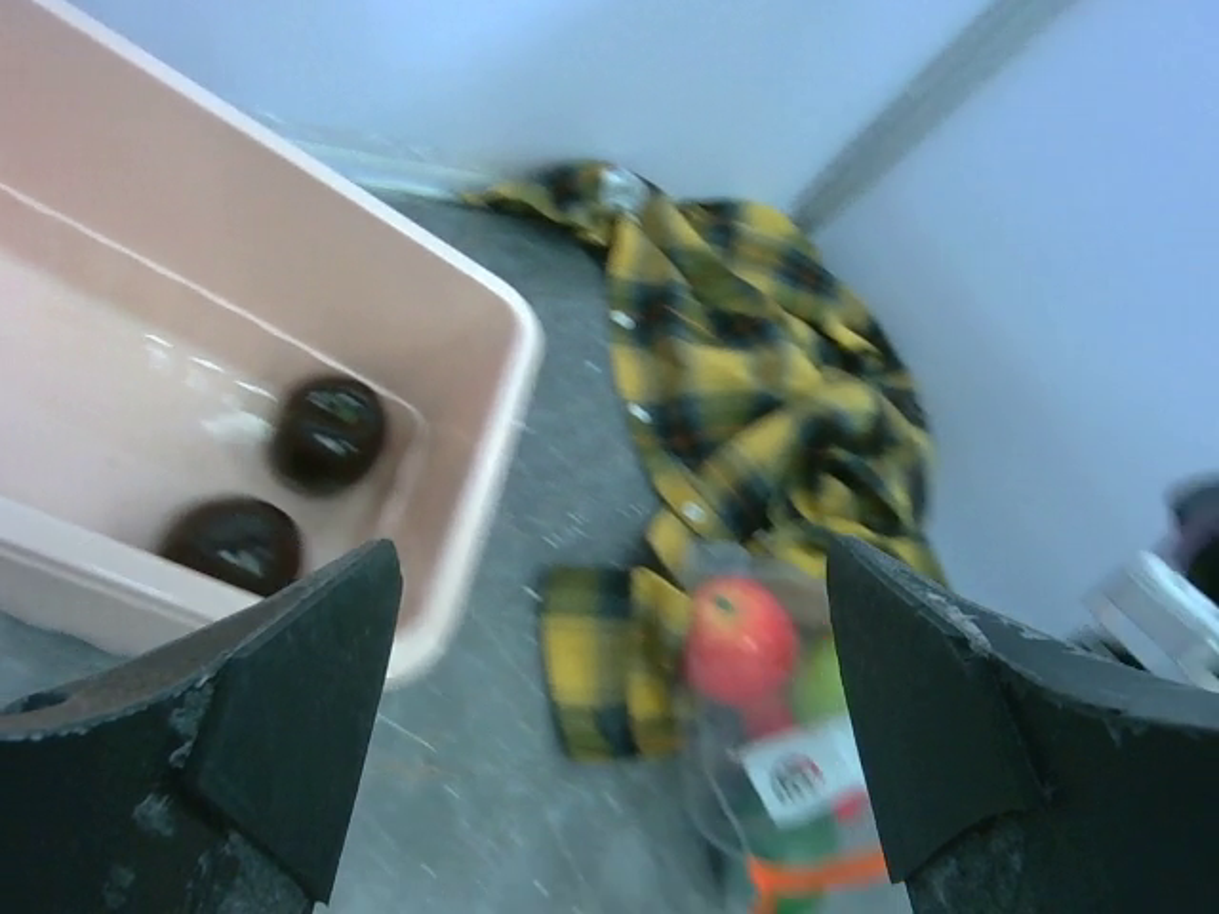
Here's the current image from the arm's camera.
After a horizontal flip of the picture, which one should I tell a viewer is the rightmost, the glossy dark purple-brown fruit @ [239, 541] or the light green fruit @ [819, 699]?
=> the glossy dark purple-brown fruit
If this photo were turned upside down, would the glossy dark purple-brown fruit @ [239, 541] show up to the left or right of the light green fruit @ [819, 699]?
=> right
